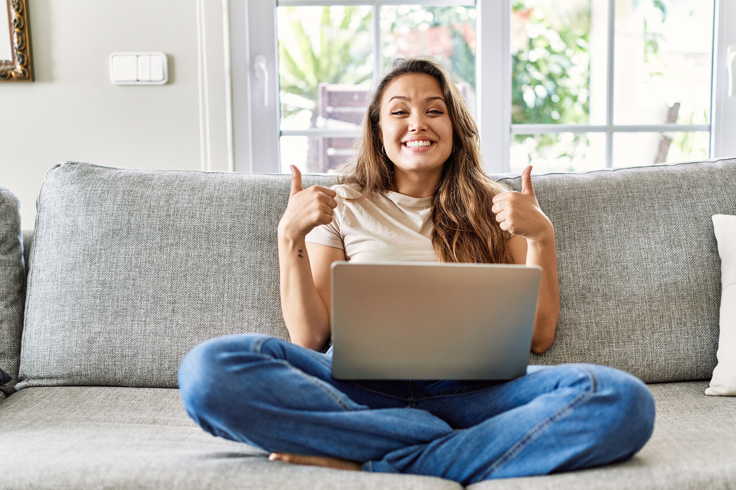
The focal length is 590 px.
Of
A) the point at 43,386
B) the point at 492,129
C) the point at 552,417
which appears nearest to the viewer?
the point at 552,417

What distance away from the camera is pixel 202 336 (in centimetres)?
127

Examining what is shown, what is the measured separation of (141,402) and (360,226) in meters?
0.58

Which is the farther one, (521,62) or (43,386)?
(521,62)

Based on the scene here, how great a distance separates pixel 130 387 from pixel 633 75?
5.98 feet

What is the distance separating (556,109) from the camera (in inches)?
80.3

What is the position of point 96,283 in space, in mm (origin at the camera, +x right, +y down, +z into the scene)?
(-595, 84, 1295)

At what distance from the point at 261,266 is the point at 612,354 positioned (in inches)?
31.0

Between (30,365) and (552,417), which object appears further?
(30,365)

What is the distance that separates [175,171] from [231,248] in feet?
0.89

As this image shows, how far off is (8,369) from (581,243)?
130 centimetres

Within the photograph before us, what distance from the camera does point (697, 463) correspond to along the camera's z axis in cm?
86

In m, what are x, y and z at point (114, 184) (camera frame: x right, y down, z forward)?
(-0.58, -0.14, 1.36)

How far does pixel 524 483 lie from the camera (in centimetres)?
82

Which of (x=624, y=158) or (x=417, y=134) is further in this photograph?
(x=624, y=158)

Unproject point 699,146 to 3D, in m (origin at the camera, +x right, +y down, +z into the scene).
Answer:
(1.15, -0.34, 2.06)

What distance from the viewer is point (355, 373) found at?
0.90 m

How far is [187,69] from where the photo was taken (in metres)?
1.86

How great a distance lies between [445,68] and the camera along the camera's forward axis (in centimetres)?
167

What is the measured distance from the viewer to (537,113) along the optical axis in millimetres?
2035

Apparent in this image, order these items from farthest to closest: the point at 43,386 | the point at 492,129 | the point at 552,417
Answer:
the point at 492,129, the point at 43,386, the point at 552,417

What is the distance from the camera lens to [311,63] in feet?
6.56

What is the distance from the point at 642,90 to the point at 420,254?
1241 mm
